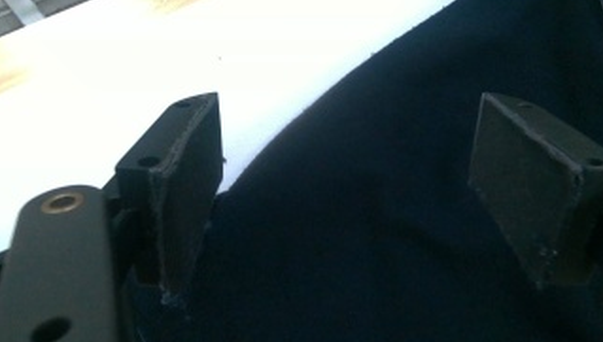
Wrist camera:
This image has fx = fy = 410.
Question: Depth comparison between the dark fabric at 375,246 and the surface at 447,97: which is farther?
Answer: surface at 447,97

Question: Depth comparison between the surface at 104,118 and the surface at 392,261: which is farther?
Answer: surface at 104,118

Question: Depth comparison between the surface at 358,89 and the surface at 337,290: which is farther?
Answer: surface at 358,89

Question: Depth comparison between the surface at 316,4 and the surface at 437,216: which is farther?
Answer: surface at 316,4

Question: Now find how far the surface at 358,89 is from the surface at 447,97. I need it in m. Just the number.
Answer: 0.063

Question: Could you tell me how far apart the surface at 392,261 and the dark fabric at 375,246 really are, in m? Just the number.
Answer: 0.012

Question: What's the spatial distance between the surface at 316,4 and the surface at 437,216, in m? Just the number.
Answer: 0.234

